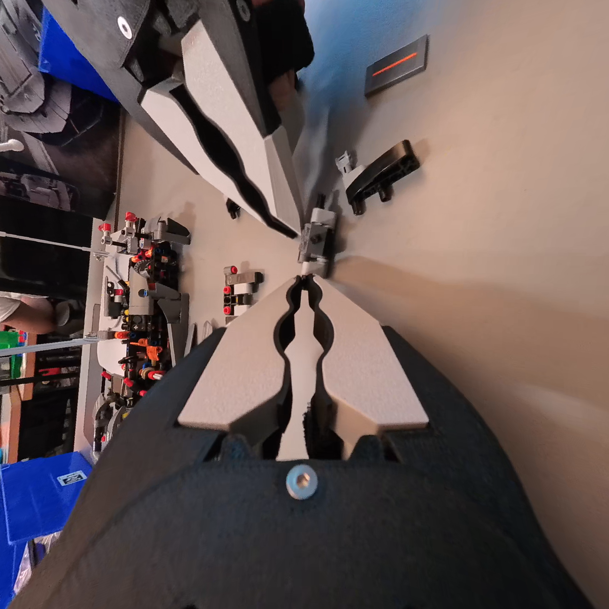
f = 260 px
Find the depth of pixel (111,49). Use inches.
4.3 inches
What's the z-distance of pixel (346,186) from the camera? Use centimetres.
14.8 centimetres
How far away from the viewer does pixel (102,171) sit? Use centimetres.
43.7 centimetres
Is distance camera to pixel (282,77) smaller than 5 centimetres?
no
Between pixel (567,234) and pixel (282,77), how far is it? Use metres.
0.134 metres
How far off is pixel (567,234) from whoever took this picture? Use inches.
3.7 inches
